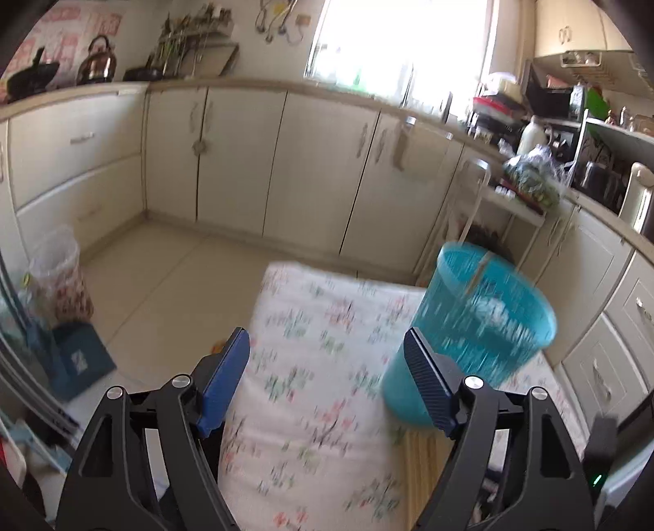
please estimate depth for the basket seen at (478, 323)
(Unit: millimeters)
134 mm

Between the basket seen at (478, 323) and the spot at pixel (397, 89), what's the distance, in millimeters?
1545 mm

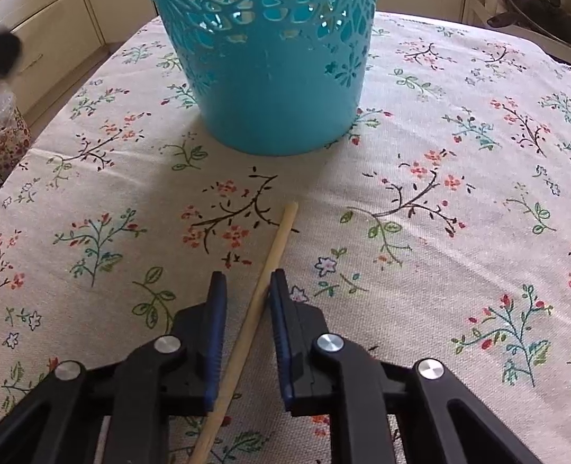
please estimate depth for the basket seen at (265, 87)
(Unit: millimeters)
134 mm

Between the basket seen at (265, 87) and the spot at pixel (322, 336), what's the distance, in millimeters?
106 mm

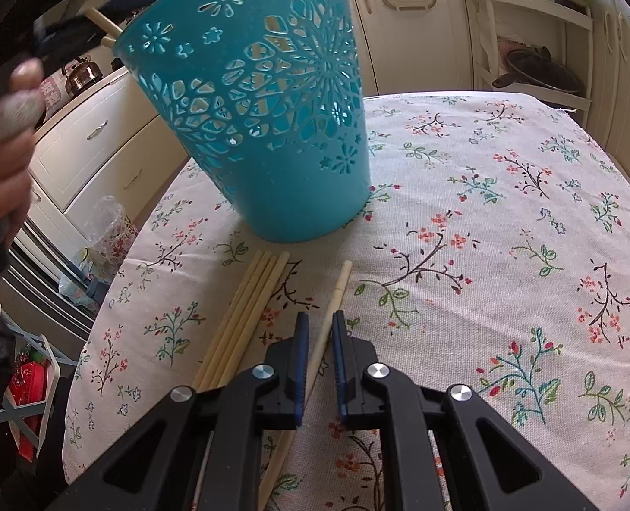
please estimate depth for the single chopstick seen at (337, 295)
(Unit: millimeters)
138 mm

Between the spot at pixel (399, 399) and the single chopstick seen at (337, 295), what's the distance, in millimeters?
78 mm

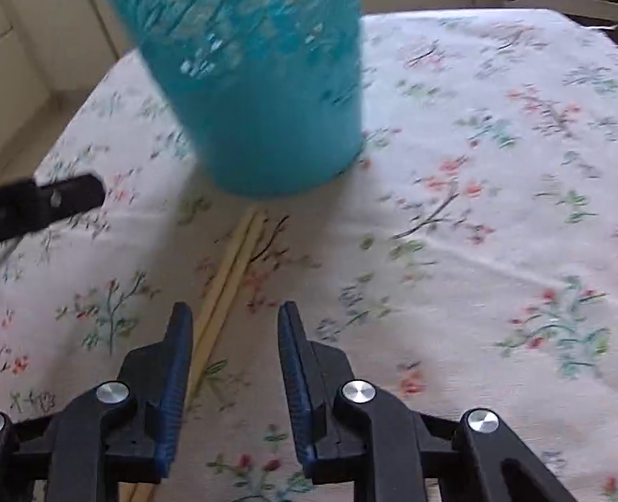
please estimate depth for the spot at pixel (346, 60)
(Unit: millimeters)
171 mm

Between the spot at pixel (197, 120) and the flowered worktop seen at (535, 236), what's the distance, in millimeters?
165 mm

